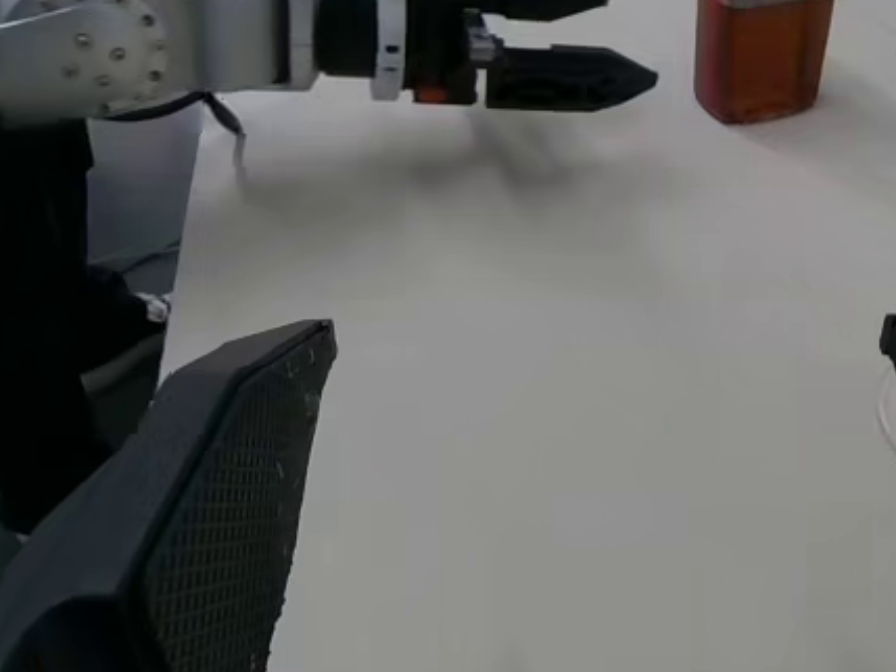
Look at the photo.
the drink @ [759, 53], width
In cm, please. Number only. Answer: 6.1
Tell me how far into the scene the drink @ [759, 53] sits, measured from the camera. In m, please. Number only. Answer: 0.383
